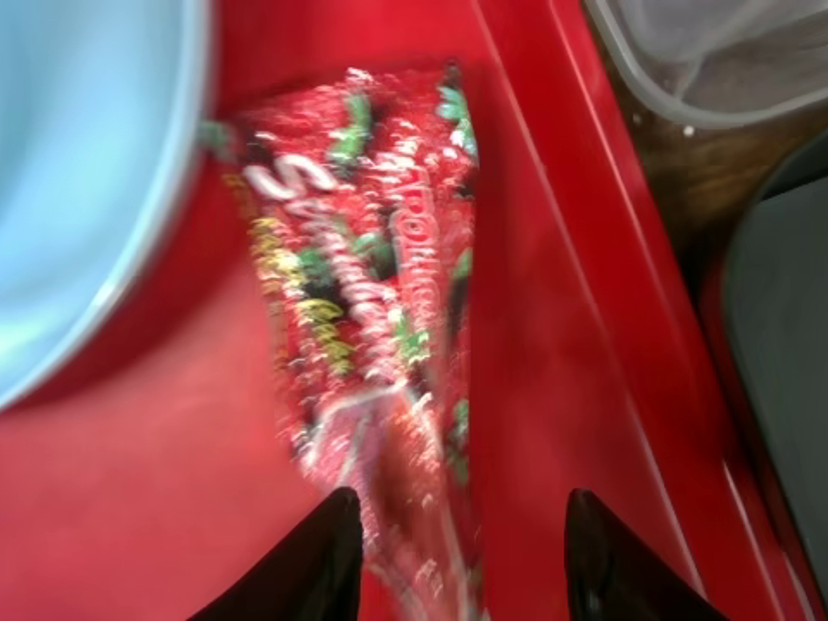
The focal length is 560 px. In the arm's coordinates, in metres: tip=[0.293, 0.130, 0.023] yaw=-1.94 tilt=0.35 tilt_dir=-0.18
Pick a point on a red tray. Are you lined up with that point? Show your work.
Red tray: pixel (109, 499)
Spot straight below the gripper: (468, 474)
Error right in the picture ≈ -0.090 m
Error up in the picture ≈ -0.017 m
Picture right, in the arm's axes = (cos(yaw), sin(yaw)) = (cos(-1.94), sin(-1.94)) = (-0.361, -0.933)
Picture up, in the arm's axes = (-sin(yaw), cos(yaw)) = (0.933, -0.361)
Move = error right × picture right + error up × picture up = -0.090 × (-0.361, -0.933) + (-0.017) × (0.933, -0.361) = (0.017, 0.090) m
Target = tip + move = (0.293, 0.130) + (0.017, 0.090) = (0.310, 0.220) m
Distance to move = √(0.017² + 0.090²) = 0.092 m
Lined up (within 0.02 m)? 0.092 ≥ 0.02, so no
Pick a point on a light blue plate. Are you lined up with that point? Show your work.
Light blue plate: pixel (62, 80)
Spot straight below the gripper: (468, 474)
Error right in the picture ≈ -0.093 m
Error up in the picture ≈ 0.082 m
Picture right, in the arm's axes = (cos(yaw), sin(yaw)) = (cos(-1.94), sin(-1.94)) = (-0.361, -0.933)
Picture up, in the arm's axes = (-sin(yaw), cos(yaw)) = (0.933, -0.361)
Move = error right × picture right + error up × picture up = -0.093 × (-0.361, -0.933) + 0.082 × (0.933, -0.361) = (0.110, 0.057) m
Target = tip + move = (0.293, 0.130) + (0.110, 0.057) = (0.403, 0.187) m
Distance to move = √(0.110² + 0.057²) = 0.124 m
Lined up (within 0.02 m)? 0.124 ≥ 0.02, so no
